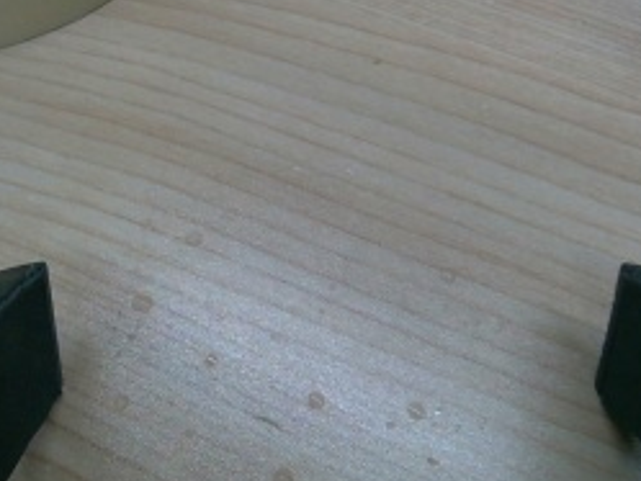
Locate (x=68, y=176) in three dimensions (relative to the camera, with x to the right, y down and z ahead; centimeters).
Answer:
(-5.4, -1.4, 11.5)

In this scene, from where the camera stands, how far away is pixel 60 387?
93 mm

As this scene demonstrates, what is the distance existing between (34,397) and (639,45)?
0.150 metres

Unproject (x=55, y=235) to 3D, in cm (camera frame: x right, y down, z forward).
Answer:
(-5.3, -0.1, 10.9)

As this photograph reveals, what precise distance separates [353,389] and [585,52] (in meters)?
0.099

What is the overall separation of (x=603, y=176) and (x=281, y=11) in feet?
0.275

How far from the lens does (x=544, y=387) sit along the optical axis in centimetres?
10.2

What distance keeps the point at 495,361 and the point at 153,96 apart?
9.1 cm

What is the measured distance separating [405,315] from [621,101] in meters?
0.074

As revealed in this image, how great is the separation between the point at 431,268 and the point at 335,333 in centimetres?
2.3

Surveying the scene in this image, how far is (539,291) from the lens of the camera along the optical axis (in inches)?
4.33

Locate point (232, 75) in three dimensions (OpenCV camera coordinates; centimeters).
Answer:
(-2.1, -3.8, 13.0)

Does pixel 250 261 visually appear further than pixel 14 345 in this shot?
Yes

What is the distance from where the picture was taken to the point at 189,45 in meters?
0.133

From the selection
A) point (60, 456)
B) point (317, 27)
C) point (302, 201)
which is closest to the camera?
point (60, 456)

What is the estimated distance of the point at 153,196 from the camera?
114mm

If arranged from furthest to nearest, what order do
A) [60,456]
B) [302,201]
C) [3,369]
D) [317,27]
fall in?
[317,27] > [302,201] > [60,456] > [3,369]

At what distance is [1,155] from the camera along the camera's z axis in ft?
0.381

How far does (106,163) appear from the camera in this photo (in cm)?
11.7

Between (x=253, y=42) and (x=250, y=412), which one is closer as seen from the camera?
(x=250, y=412)

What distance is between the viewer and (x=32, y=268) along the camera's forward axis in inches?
2.98

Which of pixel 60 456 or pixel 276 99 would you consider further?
pixel 276 99

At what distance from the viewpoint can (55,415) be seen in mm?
93
